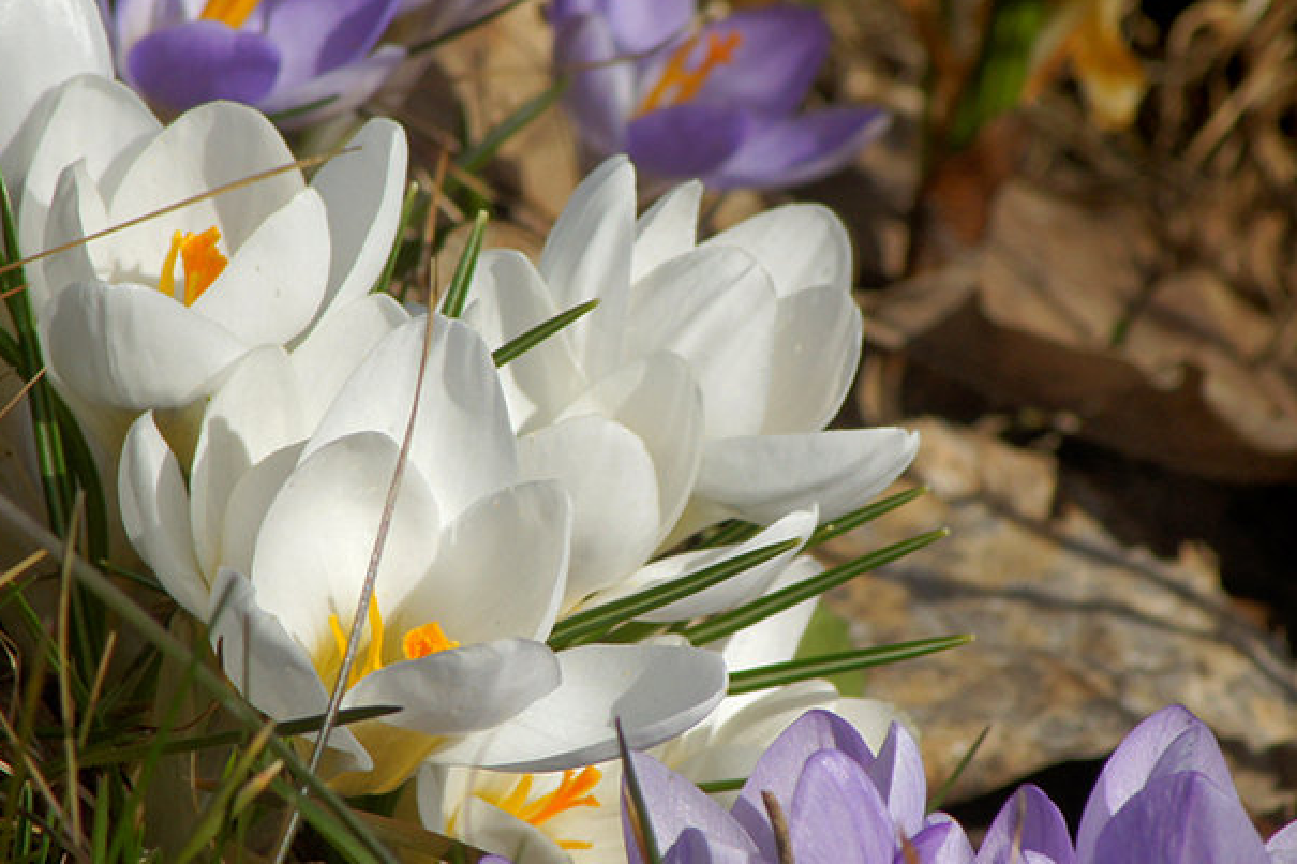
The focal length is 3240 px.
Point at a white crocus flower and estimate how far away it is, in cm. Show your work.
Location: (419, 560)
Opposite edges: (140, 419), (654, 742)
Apparent span = sqrt((654 - 140)^2 + (742 - 419)^2) = 607 px
Real span: about 6.2 cm
Depth = focal length * real span / apparent span = 3240 * 6.2 / 607 = 33.1 cm
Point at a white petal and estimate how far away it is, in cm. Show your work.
Location: (601, 708)
Opposite edges: (438, 762), (721, 663)
Apparent span = sqrt((721 - 438)^2 + (762 - 663)^2) = 300 px
Real span: about 3.1 cm
Depth = focal length * real span / apparent span = 3240 * 3.1 / 300 = 33.5 cm
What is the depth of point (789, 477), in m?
0.351
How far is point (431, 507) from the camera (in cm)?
33.0
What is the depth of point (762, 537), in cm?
35.6
